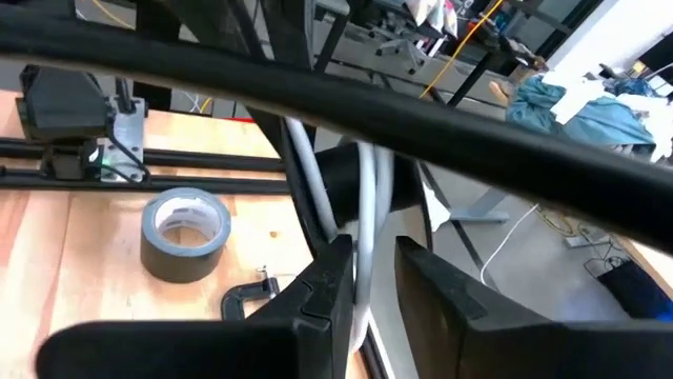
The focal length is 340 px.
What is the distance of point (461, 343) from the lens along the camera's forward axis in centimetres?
6.0

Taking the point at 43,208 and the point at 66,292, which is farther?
the point at 43,208

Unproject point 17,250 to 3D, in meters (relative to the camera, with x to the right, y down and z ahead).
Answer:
(-0.381, 0.069, 0.393)

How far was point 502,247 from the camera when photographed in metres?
2.192

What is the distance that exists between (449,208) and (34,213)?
6.650 ft

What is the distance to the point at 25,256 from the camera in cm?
39.3

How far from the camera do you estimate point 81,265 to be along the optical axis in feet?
1.347

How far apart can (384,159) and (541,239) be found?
2.786 metres

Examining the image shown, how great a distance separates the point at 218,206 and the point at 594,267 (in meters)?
2.957

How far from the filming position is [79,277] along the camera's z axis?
402 millimetres

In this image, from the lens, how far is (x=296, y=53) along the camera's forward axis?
96mm

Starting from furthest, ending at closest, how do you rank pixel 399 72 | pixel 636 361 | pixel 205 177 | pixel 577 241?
pixel 399 72
pixel 577 241
pixel 205 177
pixel 636 361

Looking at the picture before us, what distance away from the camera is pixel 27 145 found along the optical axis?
0.456 meters

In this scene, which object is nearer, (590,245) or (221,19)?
(221,19)

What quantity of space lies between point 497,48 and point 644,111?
1214mm

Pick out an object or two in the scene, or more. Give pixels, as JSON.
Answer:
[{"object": "cable", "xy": [367, 200]}]

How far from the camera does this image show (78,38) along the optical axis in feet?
0.215

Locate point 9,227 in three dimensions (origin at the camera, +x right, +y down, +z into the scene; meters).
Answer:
(-0.401, 0.045, 0.404)
